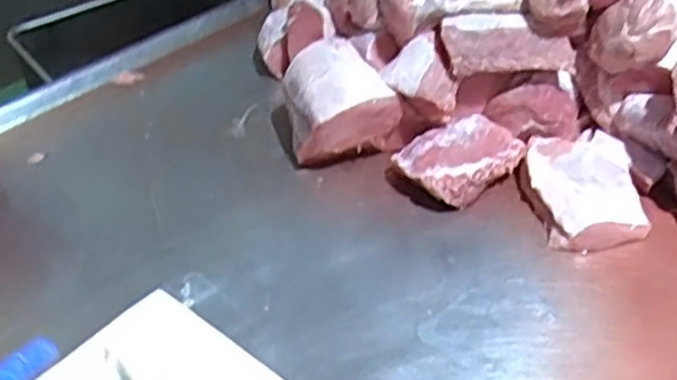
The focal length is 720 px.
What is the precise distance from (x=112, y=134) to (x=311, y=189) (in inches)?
15.52

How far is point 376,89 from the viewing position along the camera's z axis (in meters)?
1.021

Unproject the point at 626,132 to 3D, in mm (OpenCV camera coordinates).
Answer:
(400, -80, 998)

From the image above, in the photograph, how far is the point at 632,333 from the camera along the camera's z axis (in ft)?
2.693

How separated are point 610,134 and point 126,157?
2.400 feet

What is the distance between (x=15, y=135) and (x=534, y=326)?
0.904 m

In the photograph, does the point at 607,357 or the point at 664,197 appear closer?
the point at 607,357

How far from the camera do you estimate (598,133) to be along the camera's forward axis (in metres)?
1.006

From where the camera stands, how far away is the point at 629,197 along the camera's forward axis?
3.074ft

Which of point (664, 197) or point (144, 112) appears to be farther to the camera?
point (144, 112)

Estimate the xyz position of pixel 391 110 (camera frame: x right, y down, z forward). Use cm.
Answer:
(7.6, -11.4, 102.8)

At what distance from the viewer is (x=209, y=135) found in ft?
3.861

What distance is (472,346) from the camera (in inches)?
31.22

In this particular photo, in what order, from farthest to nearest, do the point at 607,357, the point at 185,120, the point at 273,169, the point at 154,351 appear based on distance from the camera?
1. the point at 185,120
2. the point at 273,169
3. the point at 607,357
4. the point at 154,351

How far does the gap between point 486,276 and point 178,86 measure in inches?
28.82

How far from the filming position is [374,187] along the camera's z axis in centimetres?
102.8

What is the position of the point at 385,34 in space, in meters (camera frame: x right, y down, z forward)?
(0.072, -0.237, 1.097)

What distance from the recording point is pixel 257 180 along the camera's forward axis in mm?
1060

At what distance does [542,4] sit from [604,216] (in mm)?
301

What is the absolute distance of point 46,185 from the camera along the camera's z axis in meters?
1.072

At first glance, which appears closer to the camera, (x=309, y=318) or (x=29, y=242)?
(x=309, y=318)

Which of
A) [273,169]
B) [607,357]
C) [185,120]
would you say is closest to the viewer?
[607,357]

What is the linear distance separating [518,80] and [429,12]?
16.1 cm
